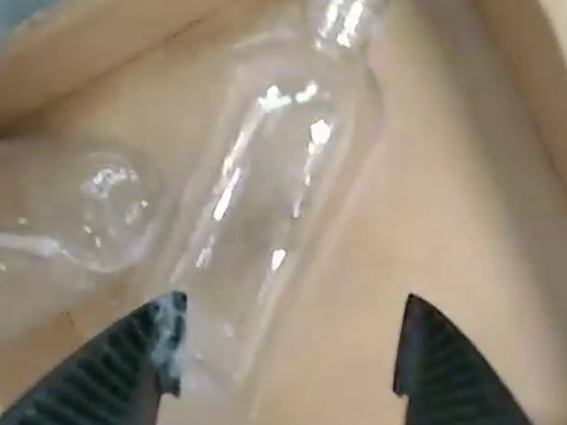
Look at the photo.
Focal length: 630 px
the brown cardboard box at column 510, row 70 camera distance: 0.153 m
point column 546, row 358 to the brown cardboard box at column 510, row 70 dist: 0.073 m
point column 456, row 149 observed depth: 0.161 m
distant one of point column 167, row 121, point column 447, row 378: Point column 167, row 121
